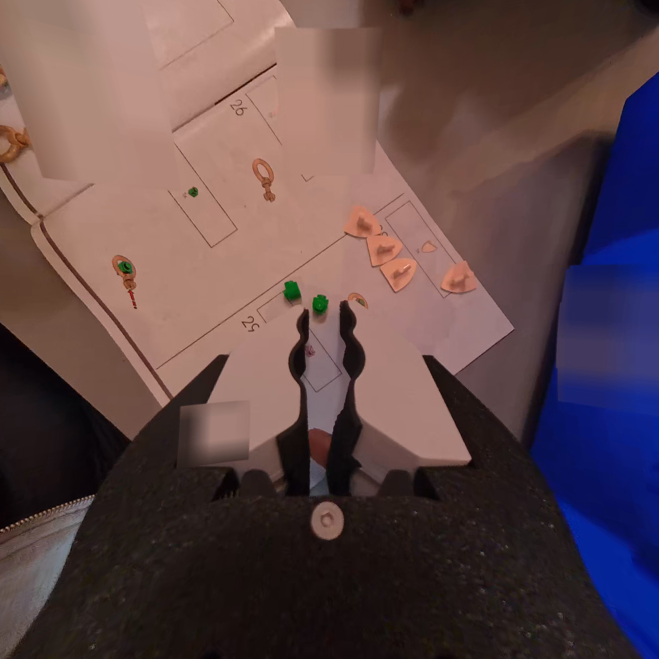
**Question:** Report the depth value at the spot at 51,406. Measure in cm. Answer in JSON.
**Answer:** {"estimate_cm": 23.1}

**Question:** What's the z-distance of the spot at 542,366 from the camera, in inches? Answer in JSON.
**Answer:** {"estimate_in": 6.0}

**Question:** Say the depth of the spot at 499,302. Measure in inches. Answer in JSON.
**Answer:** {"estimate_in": 6.0}

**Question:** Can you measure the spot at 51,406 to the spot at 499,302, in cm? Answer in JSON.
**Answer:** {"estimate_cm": 34.5}

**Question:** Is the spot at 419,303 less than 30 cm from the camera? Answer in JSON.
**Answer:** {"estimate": true}

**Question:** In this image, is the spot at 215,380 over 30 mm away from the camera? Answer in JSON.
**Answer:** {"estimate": true}

